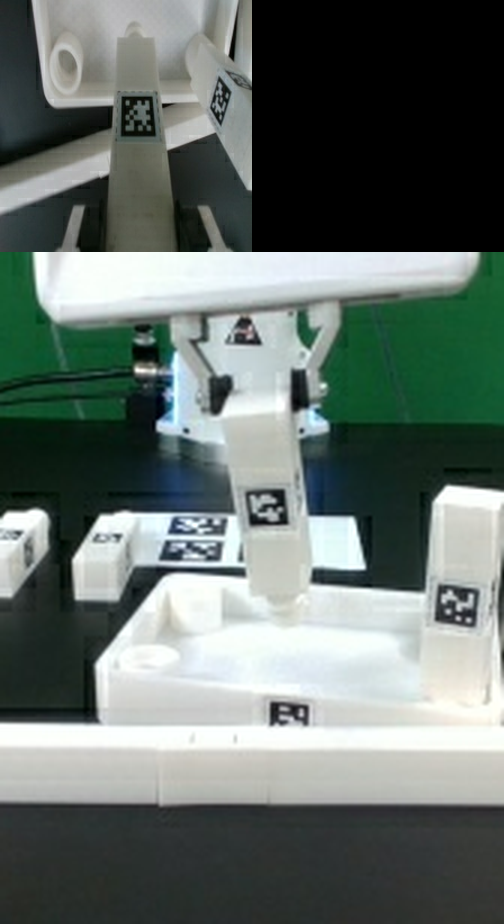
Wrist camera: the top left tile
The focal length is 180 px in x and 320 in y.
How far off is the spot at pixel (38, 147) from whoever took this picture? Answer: 9.9 in
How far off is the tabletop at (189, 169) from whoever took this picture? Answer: 11.8 in
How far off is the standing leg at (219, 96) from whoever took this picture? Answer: 6.4 in
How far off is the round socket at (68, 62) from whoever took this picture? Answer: 8.4 in
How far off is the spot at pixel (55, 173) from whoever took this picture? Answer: 9.2 in
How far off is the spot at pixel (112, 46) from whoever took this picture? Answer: 8.6 in
